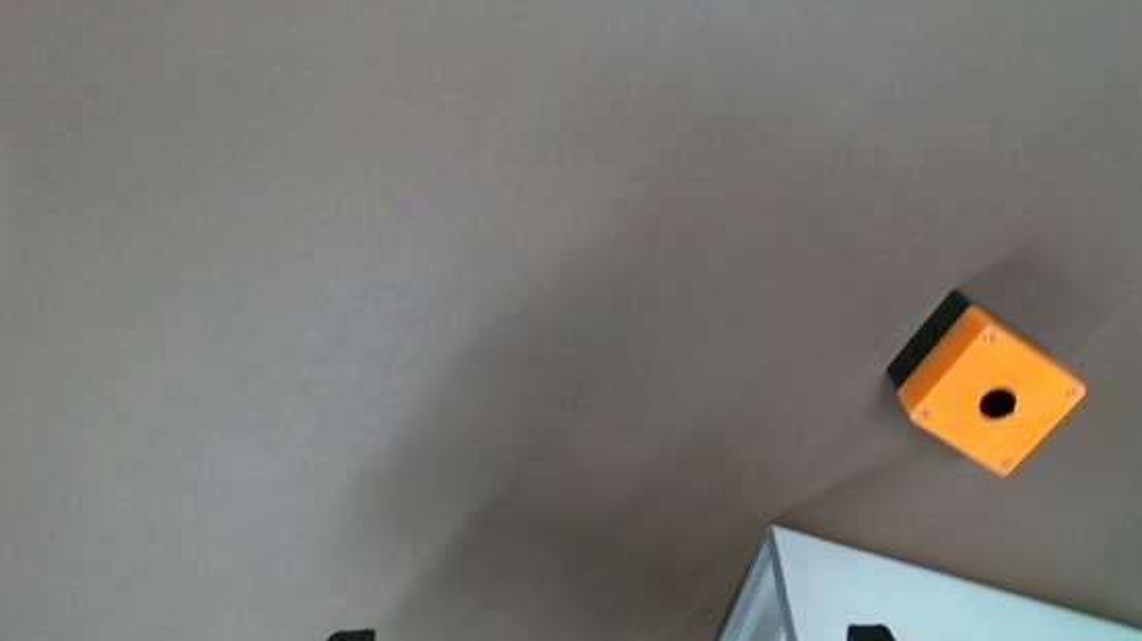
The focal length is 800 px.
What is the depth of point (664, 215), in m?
0.487
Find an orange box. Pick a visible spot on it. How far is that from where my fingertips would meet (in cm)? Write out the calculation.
Where the fingertips would meet: at (612, 639), depth ≈ 16.4 cm
Orange box: at (978, 386), depth ≈ 45.9 cm
Ahead = object depth - fingertip depth = 45.9 - 16.4 = 29.5 cm
Right of the fingertips ≈ 19.2 cm
Down from the fingertips ≈ -3.8 cm
Distance = sqrt(ahead^2 + right^2 + down^2) = sqrt(29.5^2 + 19.2^2 + (-3.8)^2) = 35.4 cm
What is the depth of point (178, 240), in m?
0.499
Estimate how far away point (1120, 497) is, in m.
0.561
